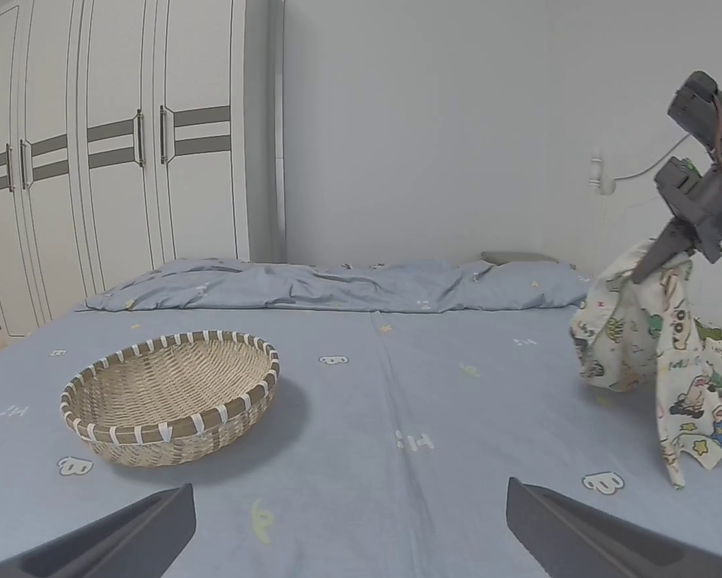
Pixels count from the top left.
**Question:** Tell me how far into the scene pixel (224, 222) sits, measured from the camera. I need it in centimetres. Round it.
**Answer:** I'd estimate 135 centimetres.

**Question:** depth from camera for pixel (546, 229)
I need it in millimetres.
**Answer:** 1908 millimetres, roughly.

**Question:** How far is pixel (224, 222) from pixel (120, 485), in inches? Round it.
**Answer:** About 48 inches, straight-line.

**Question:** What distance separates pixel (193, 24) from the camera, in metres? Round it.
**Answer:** Roughly 1.13 metres.

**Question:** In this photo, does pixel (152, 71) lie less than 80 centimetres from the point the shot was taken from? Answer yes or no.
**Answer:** No.

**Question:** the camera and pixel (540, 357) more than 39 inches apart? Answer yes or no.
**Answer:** No.

